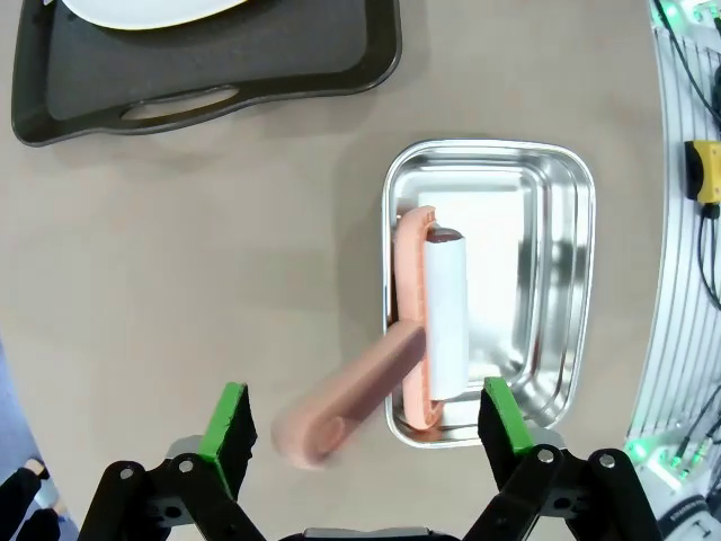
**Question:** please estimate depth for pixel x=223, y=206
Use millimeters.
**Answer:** It's about 259 millimeters away.

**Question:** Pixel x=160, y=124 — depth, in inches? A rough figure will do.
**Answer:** It's roughly 8 inches from the lens.

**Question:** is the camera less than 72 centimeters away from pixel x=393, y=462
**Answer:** yep

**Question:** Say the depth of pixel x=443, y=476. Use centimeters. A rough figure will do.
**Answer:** Close to 32 centimeters.

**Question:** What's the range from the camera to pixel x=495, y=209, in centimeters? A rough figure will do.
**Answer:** It's roughly 27 centimeters from the lens.

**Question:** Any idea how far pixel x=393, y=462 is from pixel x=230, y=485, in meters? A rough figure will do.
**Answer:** My estimate is 0.24 meters.

